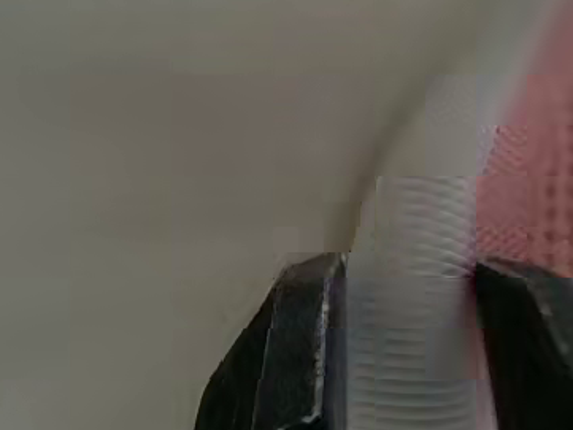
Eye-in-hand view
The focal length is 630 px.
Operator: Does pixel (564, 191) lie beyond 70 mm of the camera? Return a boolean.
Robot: true
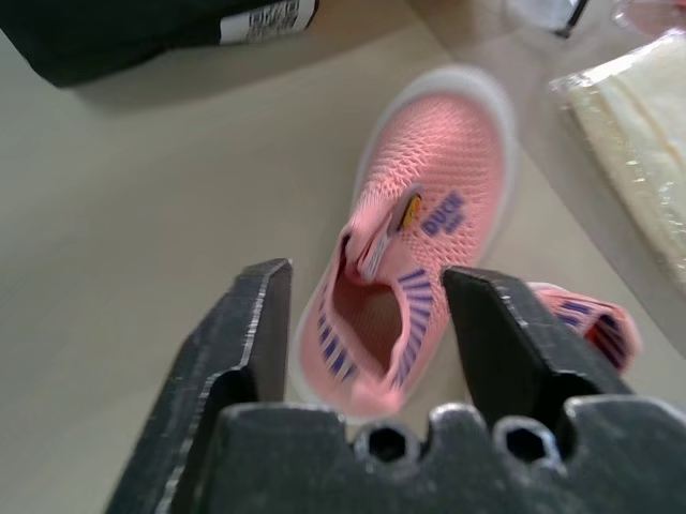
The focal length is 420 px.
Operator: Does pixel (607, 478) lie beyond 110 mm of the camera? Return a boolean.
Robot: false
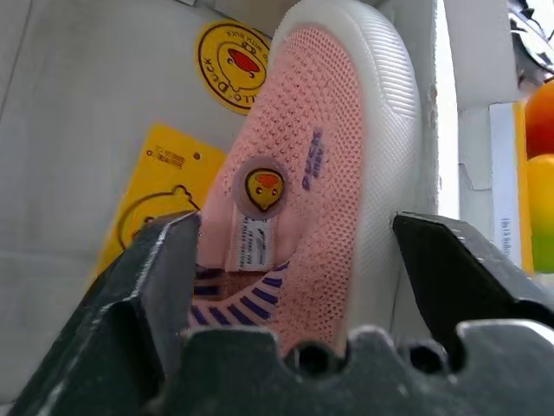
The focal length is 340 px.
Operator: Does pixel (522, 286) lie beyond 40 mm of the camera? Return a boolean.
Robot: true
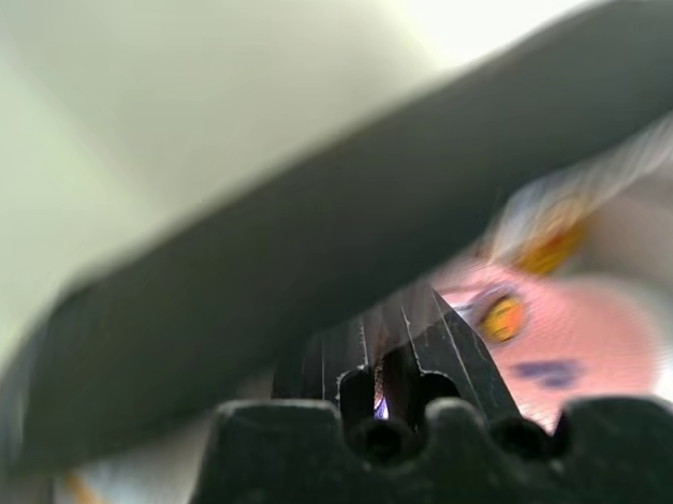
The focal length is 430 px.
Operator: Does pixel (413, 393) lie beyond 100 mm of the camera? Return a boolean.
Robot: false
